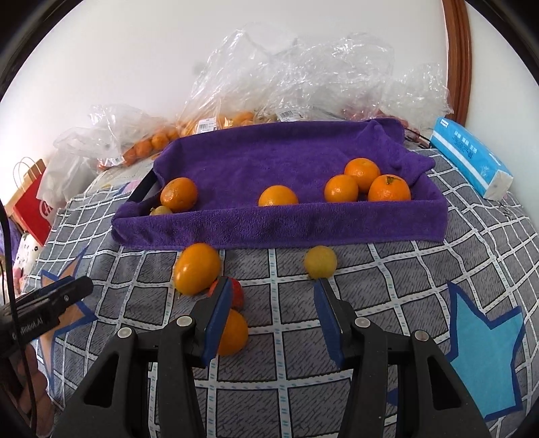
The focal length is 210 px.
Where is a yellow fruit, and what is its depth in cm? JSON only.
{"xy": [319, 262], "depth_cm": 13.8}
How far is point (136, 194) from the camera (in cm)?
19.9
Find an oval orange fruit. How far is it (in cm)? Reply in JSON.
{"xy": [197, 267], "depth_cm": 13.3}
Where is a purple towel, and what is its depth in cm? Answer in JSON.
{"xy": [280, 225], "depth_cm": 15.4}
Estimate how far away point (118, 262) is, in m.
0.171
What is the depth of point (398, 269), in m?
0.139
